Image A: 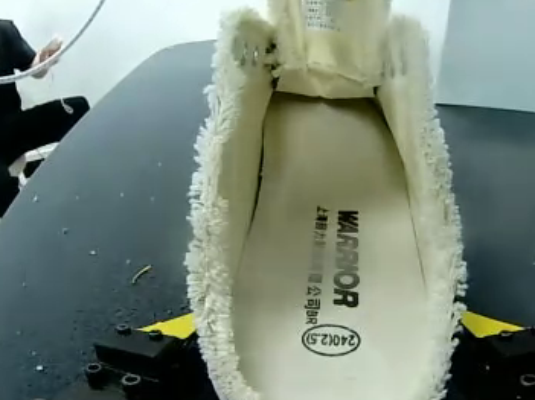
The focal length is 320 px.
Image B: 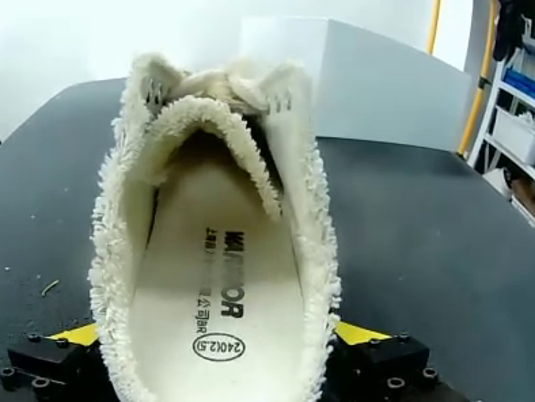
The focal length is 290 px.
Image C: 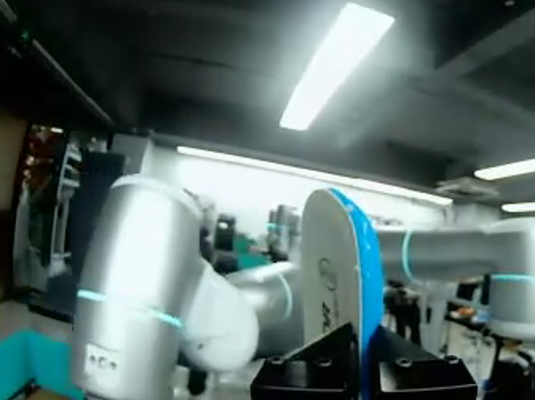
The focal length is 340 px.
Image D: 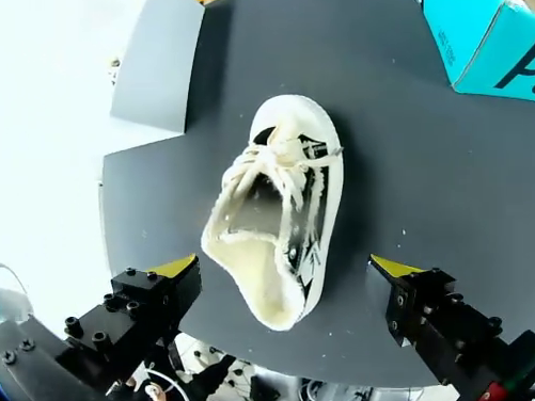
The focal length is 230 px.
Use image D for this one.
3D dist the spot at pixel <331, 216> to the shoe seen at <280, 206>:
7.4 centimeters
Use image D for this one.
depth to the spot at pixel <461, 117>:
16.5 centimeters
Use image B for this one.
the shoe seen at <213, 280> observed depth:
10.8 centimeters
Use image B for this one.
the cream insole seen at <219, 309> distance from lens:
9.7 centimeters
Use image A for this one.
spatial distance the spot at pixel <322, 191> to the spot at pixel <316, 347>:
7.3 centimeters
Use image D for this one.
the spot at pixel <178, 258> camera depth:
36.7 centimeters
